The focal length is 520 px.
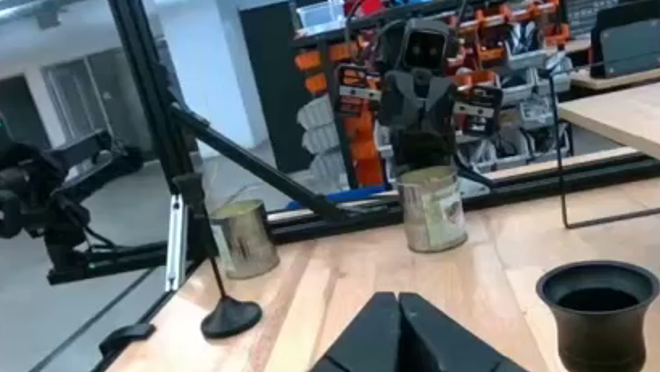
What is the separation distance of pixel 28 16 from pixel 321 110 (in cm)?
345.6

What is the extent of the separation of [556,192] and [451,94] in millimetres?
276

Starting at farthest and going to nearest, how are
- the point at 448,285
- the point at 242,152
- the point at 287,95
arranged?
the point at 287,95 → the point at 242,152 → the point at 448,285

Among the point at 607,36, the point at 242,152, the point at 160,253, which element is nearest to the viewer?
the point at 242,152

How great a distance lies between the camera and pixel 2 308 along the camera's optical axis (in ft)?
12.10

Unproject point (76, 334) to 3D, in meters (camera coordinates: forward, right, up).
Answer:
(2.676, -1.317, -0.771)

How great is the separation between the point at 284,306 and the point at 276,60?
428.7 centimetres

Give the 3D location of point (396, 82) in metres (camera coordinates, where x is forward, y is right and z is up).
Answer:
(0.557, 0.071, 0.108)

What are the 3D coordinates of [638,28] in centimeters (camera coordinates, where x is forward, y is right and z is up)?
(209.7, 123.7, 63.1)

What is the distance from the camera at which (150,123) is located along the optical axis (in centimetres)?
77.1

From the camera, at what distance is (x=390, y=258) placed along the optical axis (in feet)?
2.13

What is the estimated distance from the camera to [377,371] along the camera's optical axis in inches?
2.67

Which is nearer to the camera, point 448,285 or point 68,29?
point 448,285

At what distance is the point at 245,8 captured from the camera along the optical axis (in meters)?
4.75

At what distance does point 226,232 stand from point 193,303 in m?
0.10

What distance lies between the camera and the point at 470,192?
75.9cm

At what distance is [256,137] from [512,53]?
127.77 inches

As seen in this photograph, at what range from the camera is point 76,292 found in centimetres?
364.8

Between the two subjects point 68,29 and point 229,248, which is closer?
point 229,248

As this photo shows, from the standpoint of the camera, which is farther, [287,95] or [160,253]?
[287,95]

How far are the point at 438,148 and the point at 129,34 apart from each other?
0.45m

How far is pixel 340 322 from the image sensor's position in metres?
0.52

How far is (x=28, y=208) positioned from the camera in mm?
848
